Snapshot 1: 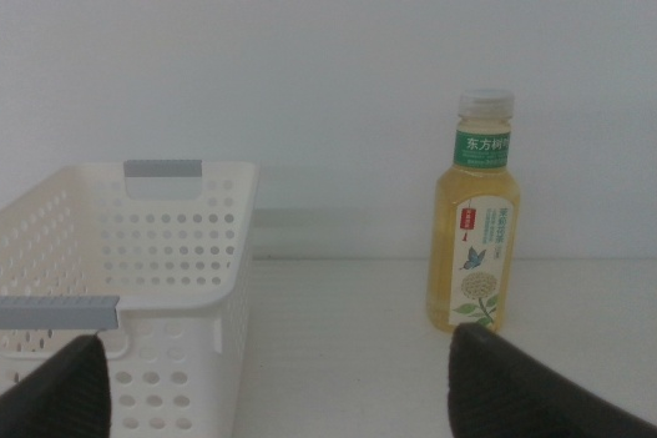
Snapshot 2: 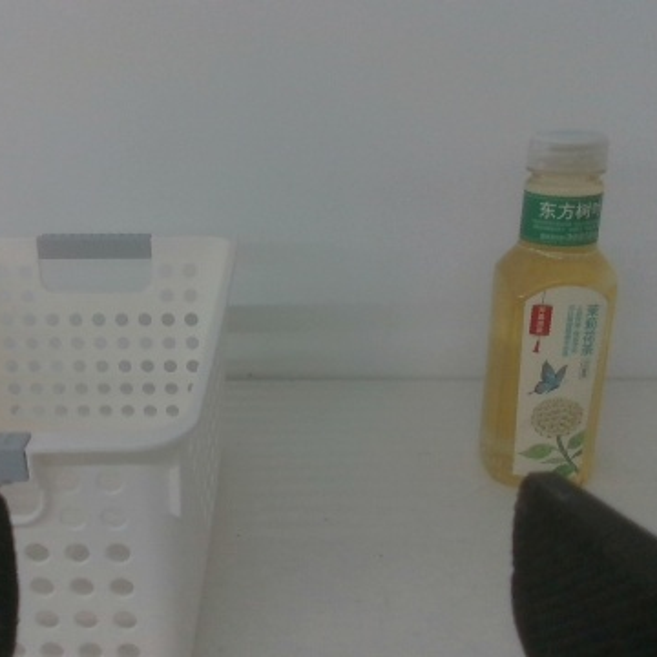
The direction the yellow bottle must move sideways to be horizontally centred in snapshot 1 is left.
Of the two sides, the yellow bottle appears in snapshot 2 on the right.
